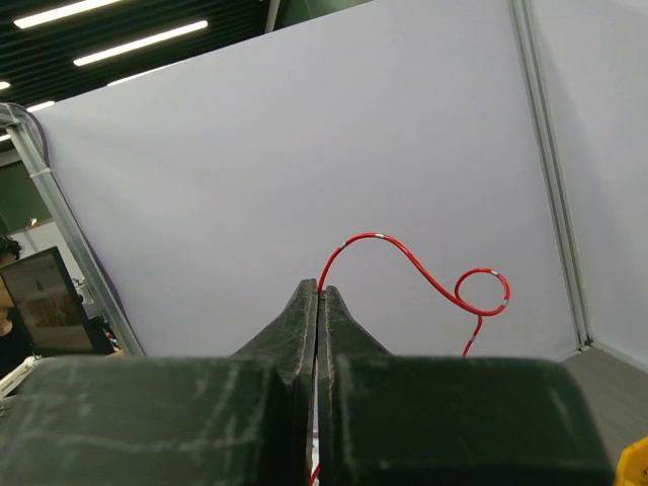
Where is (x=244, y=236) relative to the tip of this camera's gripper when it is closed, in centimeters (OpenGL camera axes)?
(-16.3, 3.1, -66.6)

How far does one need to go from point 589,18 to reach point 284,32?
564 millimetres

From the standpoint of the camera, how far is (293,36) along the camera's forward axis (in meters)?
0.761

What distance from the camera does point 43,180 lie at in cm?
71.5

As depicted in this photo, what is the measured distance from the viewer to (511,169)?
2.989 ft

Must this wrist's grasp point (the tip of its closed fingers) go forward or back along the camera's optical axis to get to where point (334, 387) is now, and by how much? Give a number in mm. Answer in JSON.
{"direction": "back", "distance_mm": 106}

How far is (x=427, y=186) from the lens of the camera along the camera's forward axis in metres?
0.876

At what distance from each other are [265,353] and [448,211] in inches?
34.34

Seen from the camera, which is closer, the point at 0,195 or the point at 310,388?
the point at 310,388

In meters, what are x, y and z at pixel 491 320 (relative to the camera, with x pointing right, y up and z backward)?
(0.411, -0.193, -0.978)

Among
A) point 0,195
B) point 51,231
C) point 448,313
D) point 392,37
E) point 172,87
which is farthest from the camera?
point 0,195

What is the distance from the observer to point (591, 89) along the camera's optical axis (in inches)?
30.13

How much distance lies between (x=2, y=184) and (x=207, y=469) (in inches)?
167.22

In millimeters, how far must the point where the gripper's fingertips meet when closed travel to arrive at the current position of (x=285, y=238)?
689

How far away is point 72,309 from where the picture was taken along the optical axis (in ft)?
2.162

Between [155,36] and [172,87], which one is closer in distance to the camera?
[172,87]

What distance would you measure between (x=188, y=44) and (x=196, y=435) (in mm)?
4163

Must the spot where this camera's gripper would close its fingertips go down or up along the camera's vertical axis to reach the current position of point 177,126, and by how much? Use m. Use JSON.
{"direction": "up", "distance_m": 0.239}

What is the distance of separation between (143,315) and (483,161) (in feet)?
2.641

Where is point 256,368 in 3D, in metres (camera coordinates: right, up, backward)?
(-0.007, -0.013, -0.039)

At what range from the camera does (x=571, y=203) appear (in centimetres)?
92.2

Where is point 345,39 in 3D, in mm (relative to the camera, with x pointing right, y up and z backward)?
(40, 402, -782)

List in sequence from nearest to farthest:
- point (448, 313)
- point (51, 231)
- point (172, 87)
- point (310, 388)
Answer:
1. point (310, 388)
2. point (172, 87)
3. point (448, 313)
4. point (51, 231)

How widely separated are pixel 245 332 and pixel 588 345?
0.870m

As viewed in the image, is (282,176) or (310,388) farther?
(282,176)

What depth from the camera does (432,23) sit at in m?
0.812

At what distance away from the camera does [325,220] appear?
843 millimetres
